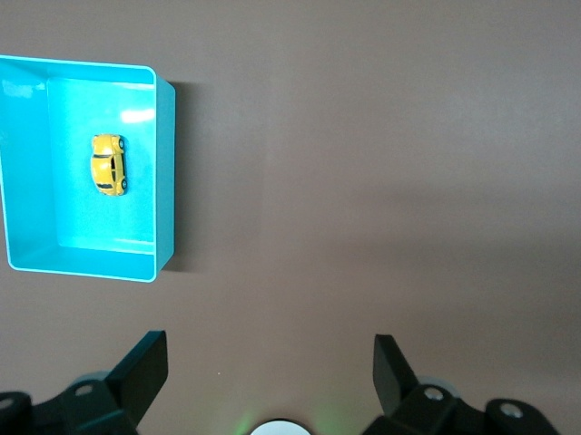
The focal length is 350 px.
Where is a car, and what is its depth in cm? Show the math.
Pixel: (109, 165)
Opposite edges: (108, 134), (108, 195)
Size in pixels = 195 - 134 = 61 px
True size: about 10.2 cm
Depth = focal length * true size / size in pixels = 350 * 10.2 / 61 = 58.5 cm
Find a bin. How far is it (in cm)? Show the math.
Pixel: (165, 173)
Opposite edges: (86, 275), (88, 62)
Size in pixels = sqrt((88 - 86)^2 + (275 - 62)^2) = 213 px
True size: about 32.5 cm
Depth = focal length * true size / size in pixels = 350 * 32.5 / 213 = 53.4 cm
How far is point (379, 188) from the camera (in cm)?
60.9
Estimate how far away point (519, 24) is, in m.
0.55
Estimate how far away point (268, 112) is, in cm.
58.9
